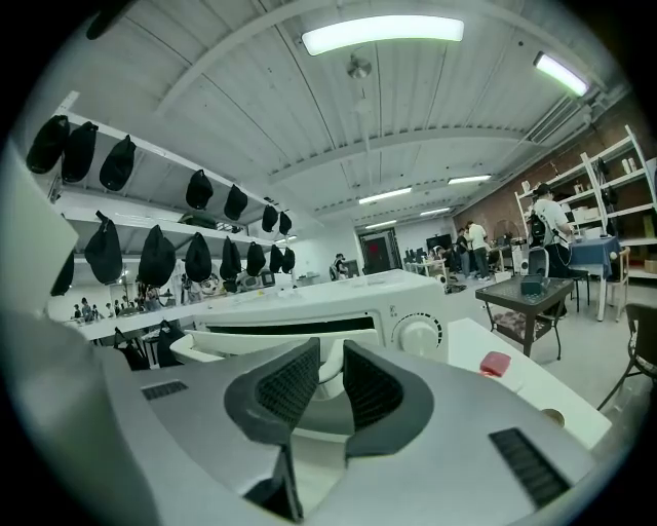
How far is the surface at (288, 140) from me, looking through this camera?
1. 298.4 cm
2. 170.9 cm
2. 170.9 cm
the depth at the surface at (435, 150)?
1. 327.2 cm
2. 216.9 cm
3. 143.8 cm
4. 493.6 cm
2. 216.9 cm
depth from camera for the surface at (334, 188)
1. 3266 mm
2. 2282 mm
1. 3266 mm
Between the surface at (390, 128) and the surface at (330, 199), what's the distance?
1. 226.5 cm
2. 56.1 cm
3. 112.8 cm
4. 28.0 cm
1. 226.5 cm
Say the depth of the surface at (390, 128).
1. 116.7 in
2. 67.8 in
2. 67.8 in
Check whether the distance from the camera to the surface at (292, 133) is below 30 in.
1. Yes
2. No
2. No
